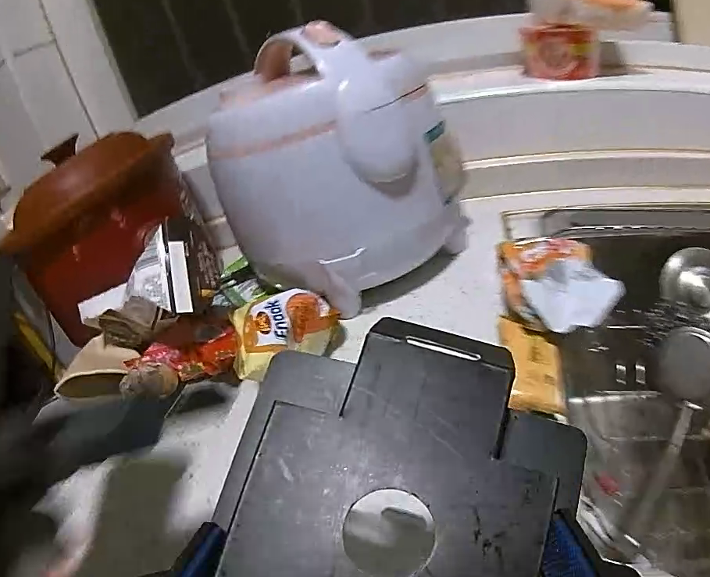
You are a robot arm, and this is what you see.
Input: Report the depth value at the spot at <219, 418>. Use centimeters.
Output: I'd say 35.1 centimeters.
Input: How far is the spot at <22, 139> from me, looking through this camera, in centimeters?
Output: It's about 58.3 centimeters away.
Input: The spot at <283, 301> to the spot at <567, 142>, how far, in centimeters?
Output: approx 36.4 centimeters
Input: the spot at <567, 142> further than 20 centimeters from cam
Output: yes
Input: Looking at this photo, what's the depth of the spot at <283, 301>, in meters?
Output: I'd say 0.366 meters.
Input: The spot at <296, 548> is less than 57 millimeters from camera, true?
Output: no
